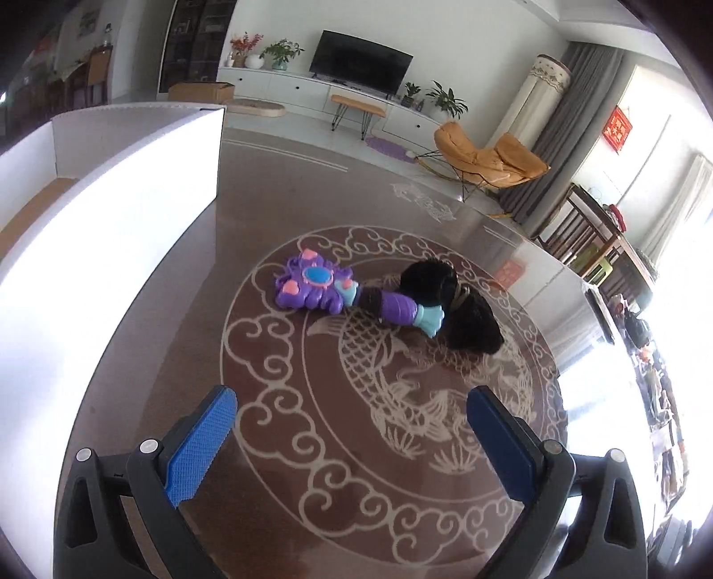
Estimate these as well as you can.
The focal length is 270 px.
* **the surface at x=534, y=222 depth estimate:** 203 centimeters.
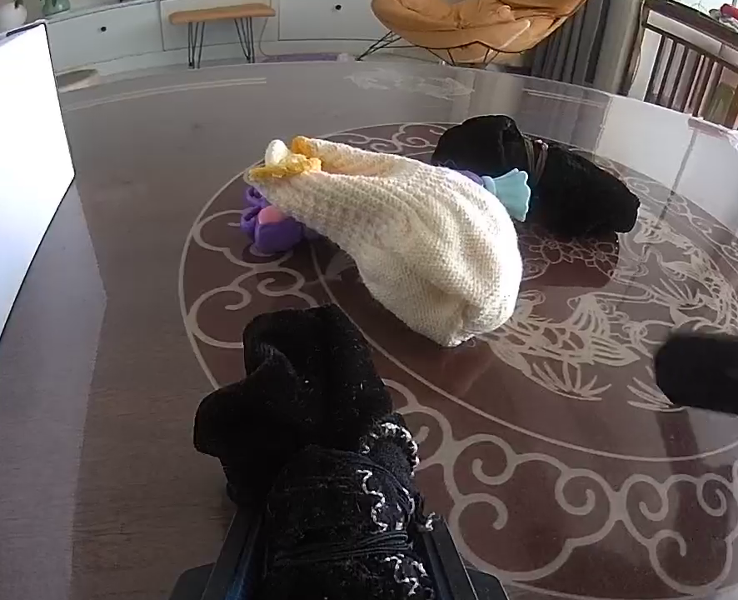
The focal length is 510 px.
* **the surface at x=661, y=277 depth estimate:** 25 centimeters.
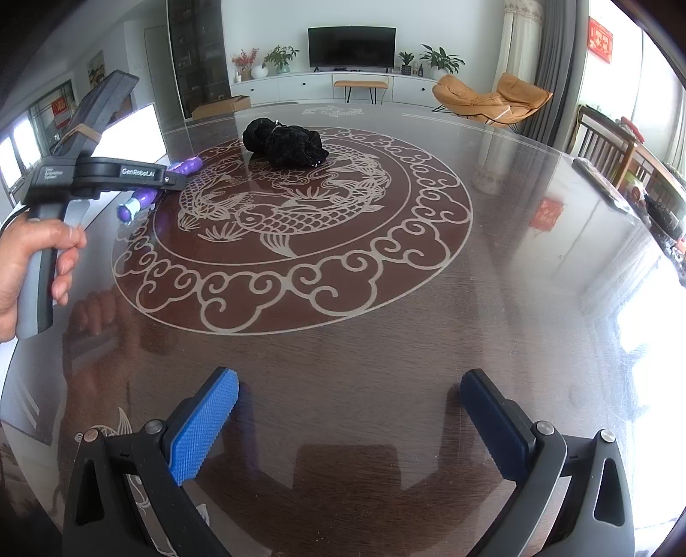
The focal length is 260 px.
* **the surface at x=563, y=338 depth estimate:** 13 centimeters.
